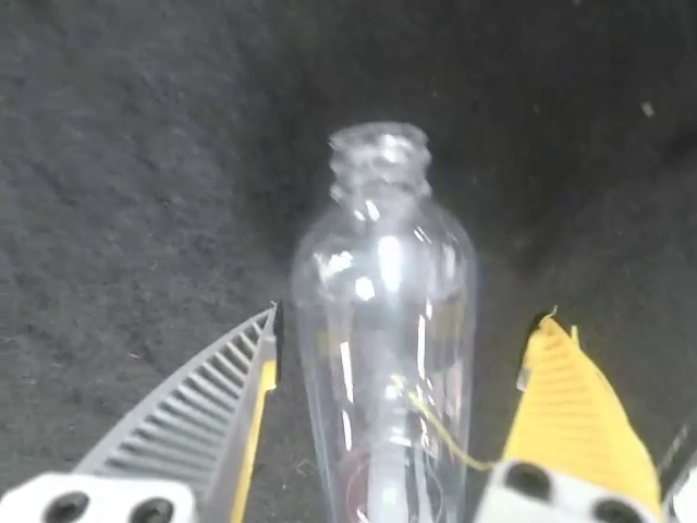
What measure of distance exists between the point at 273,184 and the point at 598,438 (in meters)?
0.089

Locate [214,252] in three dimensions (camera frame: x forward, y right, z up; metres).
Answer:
(0.135, -0.033, 0.001)

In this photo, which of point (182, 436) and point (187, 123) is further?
point (187, 123)

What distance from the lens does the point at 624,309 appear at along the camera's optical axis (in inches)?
5.61

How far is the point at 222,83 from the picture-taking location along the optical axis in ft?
0.383

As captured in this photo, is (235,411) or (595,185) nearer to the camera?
(235,411)

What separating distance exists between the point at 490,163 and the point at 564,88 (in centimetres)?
2.3

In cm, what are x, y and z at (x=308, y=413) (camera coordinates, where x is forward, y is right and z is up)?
(15.7, -0.9, -5.0)

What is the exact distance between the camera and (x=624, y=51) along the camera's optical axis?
0.373 ft

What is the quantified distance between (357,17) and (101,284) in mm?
98

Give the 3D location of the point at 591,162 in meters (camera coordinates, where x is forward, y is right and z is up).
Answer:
(0.125, 0.064, 0.023)

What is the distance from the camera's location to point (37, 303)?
0.469 feet

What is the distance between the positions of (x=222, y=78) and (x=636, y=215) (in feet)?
0.363

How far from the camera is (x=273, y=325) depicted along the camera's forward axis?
0.121 metres

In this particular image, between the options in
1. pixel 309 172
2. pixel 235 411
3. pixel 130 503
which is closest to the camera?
pixel 130 503

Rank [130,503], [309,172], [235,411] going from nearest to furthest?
[130,503] < [235,411] < [309,172]

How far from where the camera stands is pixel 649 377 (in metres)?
0.153

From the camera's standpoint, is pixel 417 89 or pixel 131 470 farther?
pixel 417 89

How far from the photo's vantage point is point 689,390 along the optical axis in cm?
15.5

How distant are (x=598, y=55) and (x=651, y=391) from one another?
0.105m

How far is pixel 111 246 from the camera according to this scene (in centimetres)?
13.5

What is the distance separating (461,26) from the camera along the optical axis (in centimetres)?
11.2
